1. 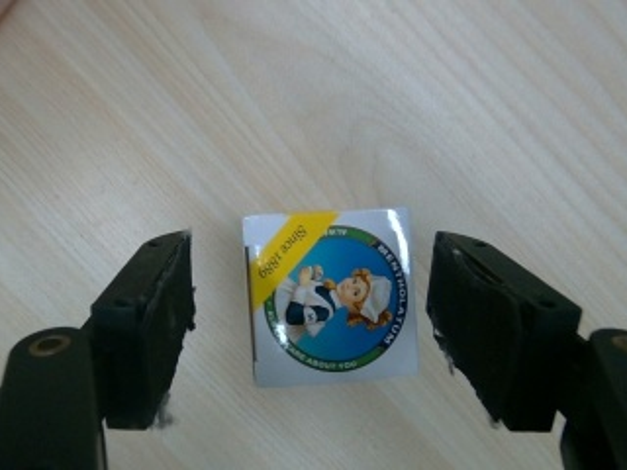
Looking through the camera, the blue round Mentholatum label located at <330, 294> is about 6.6in away.
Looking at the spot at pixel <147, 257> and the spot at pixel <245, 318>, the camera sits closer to the spot at pixel <147, 257>.
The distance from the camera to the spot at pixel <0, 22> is 6.1in.
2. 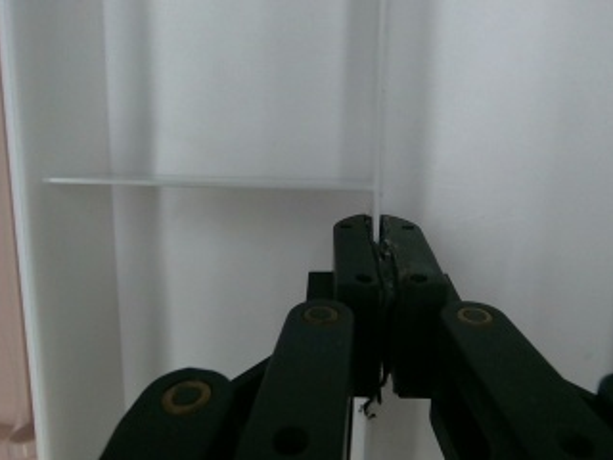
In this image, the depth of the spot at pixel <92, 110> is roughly 6.8in.
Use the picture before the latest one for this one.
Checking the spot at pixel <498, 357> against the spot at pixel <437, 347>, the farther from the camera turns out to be the spot at pixel <437, 347>.
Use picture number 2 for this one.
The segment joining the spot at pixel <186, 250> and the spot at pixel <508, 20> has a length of 6.0in.
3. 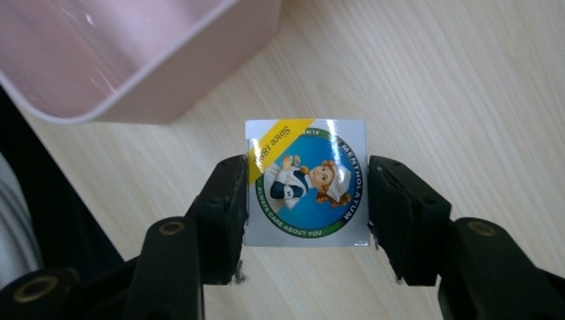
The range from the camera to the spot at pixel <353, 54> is 10.3in.
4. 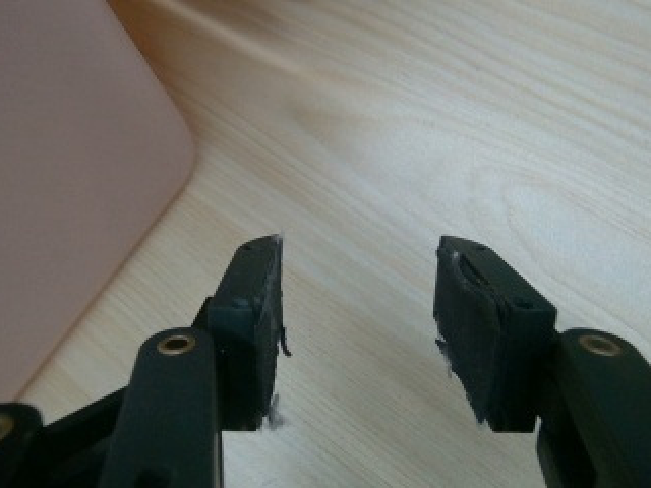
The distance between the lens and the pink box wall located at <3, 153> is 4.4in.
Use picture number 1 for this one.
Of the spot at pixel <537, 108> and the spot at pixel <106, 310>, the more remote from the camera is the spot at pixel <537, 108>.
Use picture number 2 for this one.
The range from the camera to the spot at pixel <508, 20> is 5.7in.
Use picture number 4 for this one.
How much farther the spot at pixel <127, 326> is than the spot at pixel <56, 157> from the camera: 1.5in.
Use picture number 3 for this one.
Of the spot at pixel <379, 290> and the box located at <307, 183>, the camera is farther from the spot at pixel <379, 290>.
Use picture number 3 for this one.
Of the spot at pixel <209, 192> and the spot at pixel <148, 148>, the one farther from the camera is the spot at pixel <148, 148>.
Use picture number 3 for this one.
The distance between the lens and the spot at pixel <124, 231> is 10.4in.
